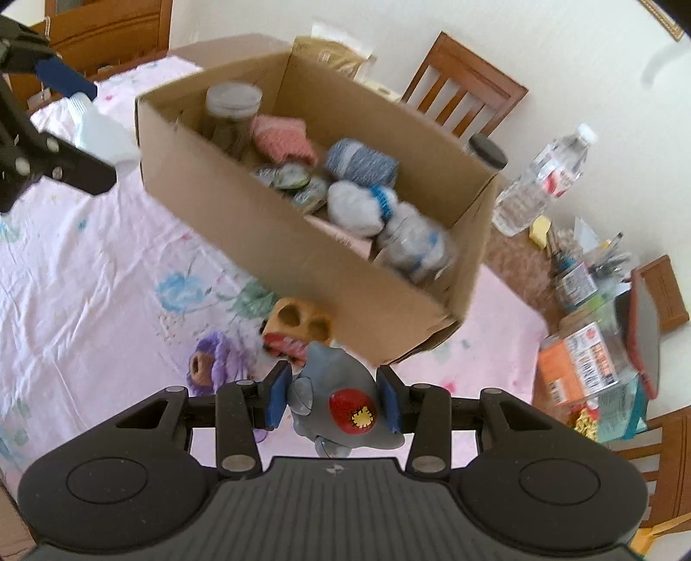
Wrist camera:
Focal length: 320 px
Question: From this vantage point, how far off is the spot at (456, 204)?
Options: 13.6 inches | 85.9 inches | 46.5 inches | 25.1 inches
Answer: 13.6 inches

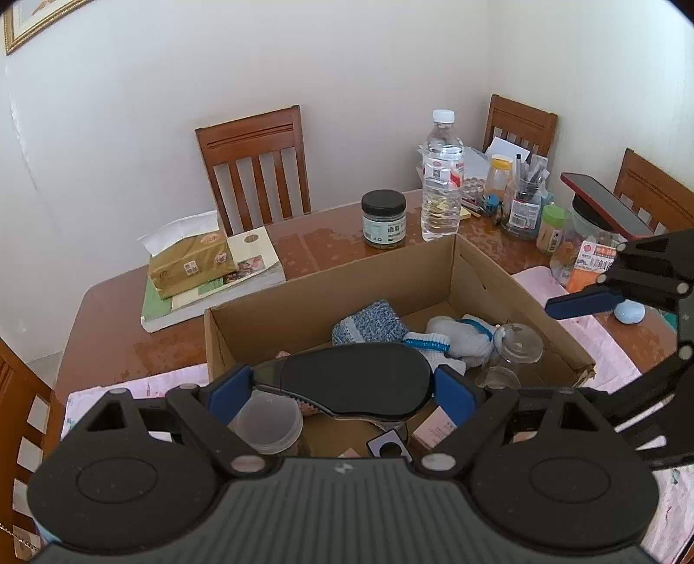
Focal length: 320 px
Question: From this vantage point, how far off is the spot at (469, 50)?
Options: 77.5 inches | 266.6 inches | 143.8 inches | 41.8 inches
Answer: 41.8 inches

